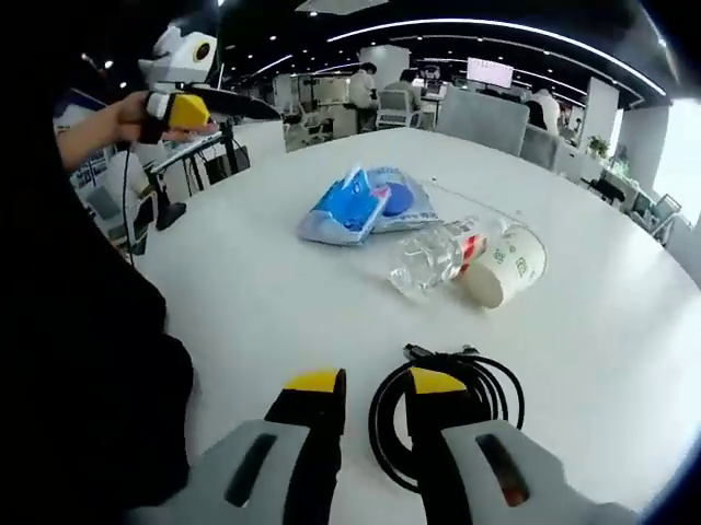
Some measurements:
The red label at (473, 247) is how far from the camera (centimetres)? 23.6
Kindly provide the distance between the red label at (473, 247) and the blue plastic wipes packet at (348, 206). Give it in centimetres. 18.3
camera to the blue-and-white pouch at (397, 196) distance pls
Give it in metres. 0.382
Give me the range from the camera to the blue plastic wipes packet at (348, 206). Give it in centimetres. 32.7
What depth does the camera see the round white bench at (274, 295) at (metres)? 0.248
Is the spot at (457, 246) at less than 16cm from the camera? no
